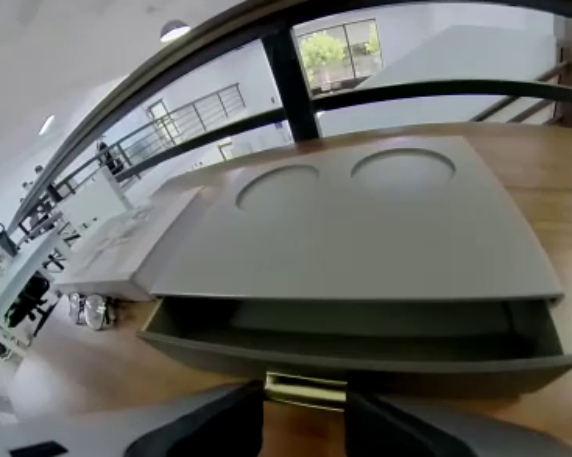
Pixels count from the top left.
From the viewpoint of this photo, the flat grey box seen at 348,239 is 0.137 metres away.
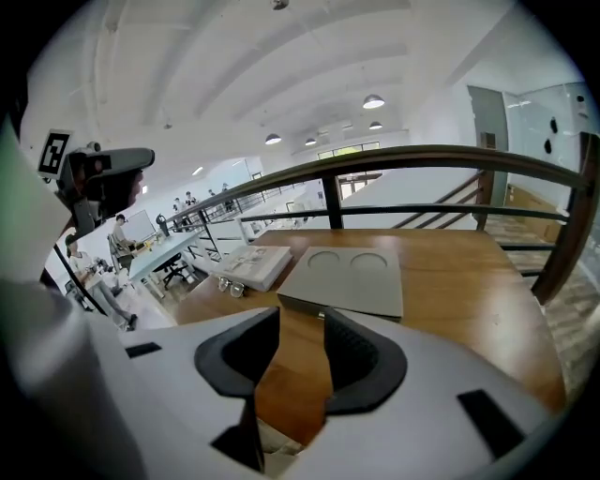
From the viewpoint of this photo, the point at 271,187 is 0.722 metres away.
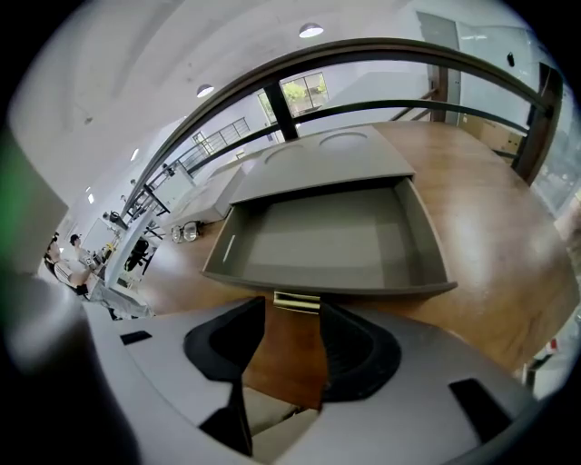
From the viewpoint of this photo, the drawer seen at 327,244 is 0.153 metres away.
